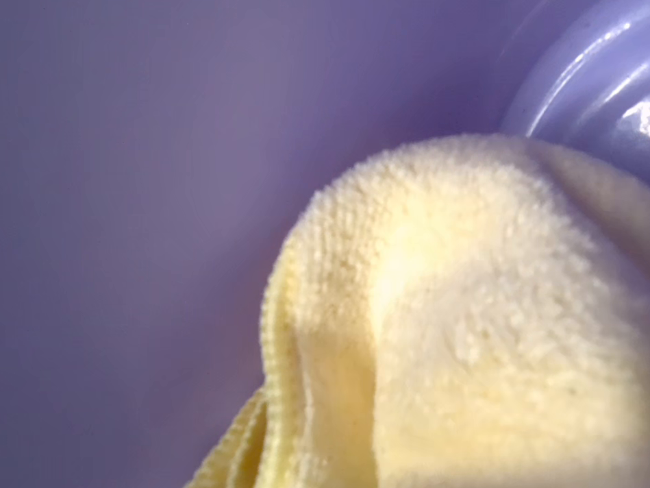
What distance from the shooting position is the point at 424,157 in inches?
3.33

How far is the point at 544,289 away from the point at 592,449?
0.02 meters

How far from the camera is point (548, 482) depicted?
0.186 feet

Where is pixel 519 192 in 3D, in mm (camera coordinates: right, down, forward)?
(33, -8, 73)

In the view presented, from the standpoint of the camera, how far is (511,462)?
59 millimetres

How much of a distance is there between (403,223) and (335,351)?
0.080ft

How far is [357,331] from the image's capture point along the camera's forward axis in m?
0.08

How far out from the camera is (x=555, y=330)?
0.06m

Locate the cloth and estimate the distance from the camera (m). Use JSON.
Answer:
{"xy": [487, 363], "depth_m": 0.063}

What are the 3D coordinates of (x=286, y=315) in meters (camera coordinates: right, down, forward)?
(-0.006, 0.012, 0.084)

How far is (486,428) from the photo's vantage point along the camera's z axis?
6.1 centimetres

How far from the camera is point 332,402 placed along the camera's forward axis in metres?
0.08

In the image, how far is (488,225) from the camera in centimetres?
7.3
